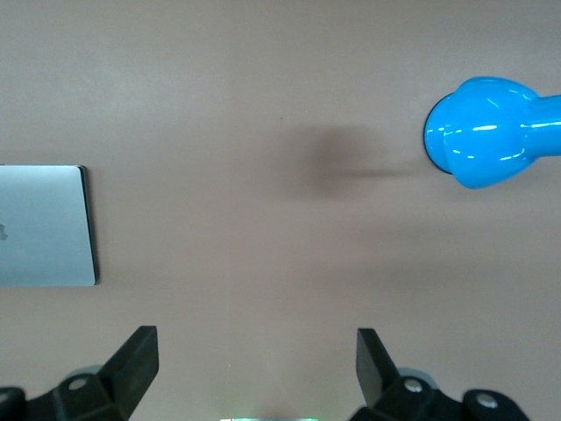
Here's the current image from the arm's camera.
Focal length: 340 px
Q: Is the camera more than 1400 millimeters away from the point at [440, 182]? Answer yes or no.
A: No.
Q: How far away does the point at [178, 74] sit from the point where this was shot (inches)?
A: 21.3 inches.
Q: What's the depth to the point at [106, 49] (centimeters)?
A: 53.0 centimeters.
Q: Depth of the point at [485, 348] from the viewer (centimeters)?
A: 65.8 centimeters.
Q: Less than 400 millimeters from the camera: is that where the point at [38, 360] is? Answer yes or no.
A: No.
